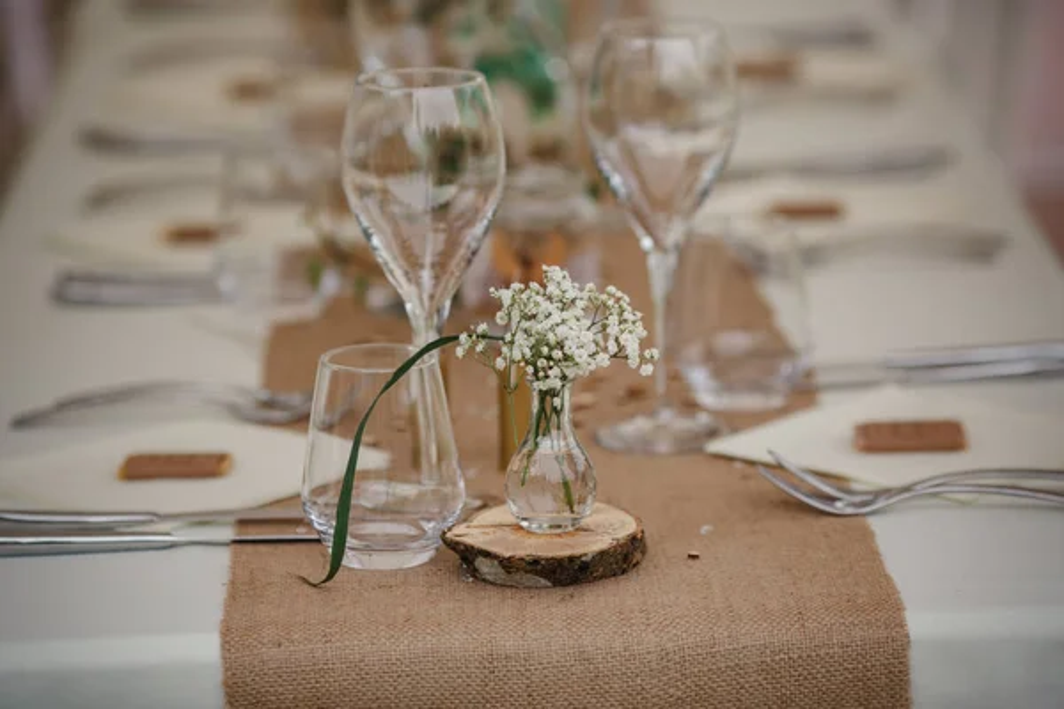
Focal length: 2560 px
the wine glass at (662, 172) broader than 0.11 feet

yes

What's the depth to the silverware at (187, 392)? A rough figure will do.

I'd say 5 feet.

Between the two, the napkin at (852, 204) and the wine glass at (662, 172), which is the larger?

Looks like the wine glass.

